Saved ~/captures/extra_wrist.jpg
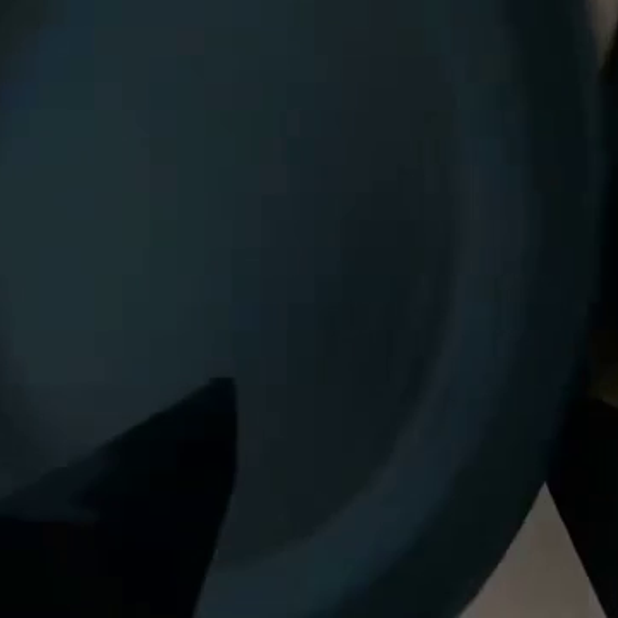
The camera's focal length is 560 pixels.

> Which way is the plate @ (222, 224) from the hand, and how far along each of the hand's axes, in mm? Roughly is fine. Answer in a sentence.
The displacement from the fingertips to the plate @ (222, 224) in the end-effector frame is 43 millimeters left, 28 millimeters up and 48 millimeters forward.
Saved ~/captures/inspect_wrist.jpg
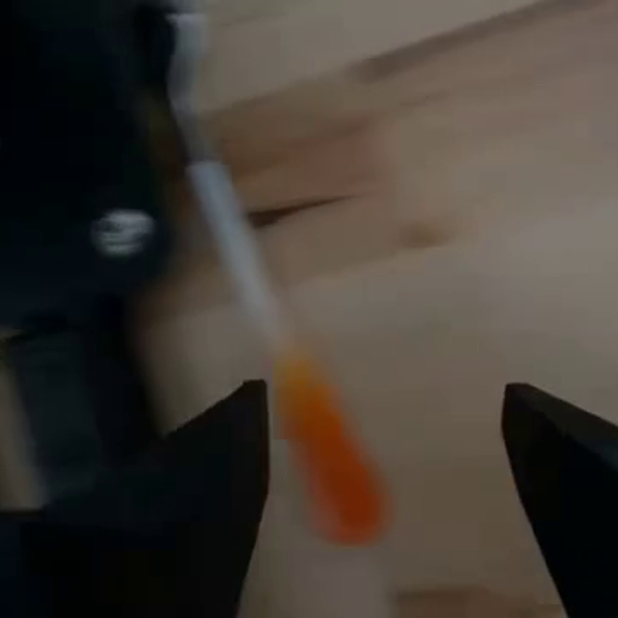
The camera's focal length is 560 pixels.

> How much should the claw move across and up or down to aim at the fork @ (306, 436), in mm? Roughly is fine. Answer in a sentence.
The in-plane displacement between the gripper axis and the fork @ (306, 436) amounts to 21 millimeters left and 26 millimeters down.
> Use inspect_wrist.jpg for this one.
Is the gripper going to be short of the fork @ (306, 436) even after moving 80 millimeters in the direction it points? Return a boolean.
False
